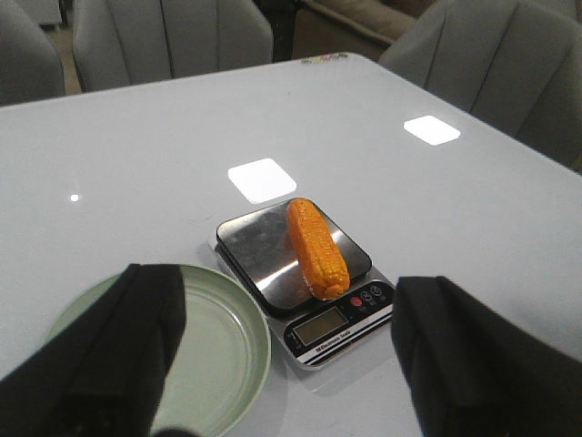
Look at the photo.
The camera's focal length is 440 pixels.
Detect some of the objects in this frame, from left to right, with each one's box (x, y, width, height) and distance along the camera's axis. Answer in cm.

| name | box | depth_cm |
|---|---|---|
| gray chair | [0, 0, 65, 106] | 89.9 |
| green plate | [48, 266, 223, 171] | 40.7 |
| gray chair | [73, 0, 200, 91] | 102.9 |
| digital kitchen scale | [211, 201, 183, 169] | 48.7 |
| gray chair | [379, 0, 203, 168] | 106.7 |

